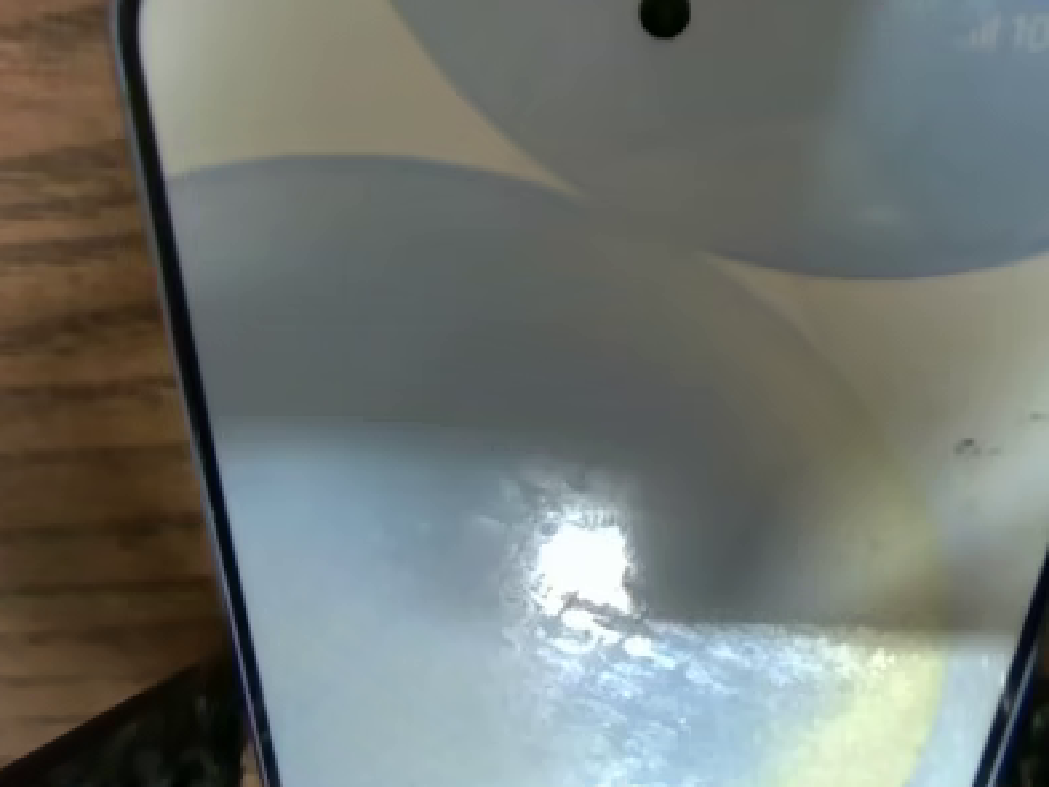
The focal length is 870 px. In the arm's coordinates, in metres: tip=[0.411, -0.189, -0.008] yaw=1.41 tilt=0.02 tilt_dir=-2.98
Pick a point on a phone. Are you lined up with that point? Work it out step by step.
Phone: pixel (665, 217)
Going straight down, the gripper lands at: (620, 714)
Error right in the picture ≈ 0.003 m
Error up in the picture ≈ 0.056 m
Picture right, in the arm's axes = (cos(yaw), sin(yaw)) = (cos(1.41), sin(1.41)) = (0.160, 0.987)
Picture up, in the arm's axes = (-sin(yaw), cos(yaw)) = (-0.987, 0.160)
Move = error right × picture right + error up × picture up = 0.003 × (0.160, 0.987) + 0.056 × (-0.987, 0.160) = (-0.055, 0.012) m
Goal = tip + move = (0.411, -0.189) + (-0.055, 0.012) = (0.356, -0.177) m
Distance to move = √((-0.055)² + 0.012²) = 0.056 m
Lined up (within 0.02 m)? 0.056 ≥ 0.02, so no
